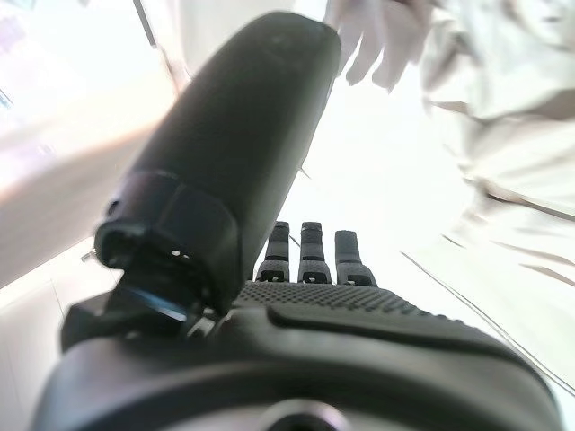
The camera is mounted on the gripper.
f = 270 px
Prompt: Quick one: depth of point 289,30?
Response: Roughly 6.5 cm.

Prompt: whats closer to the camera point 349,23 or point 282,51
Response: Point 282,51, I think.

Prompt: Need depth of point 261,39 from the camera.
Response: Approximately 6.2 cm.

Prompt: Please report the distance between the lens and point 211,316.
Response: The depth is 5.2 cm.

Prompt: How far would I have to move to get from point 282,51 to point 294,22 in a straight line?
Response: 1.2 cm

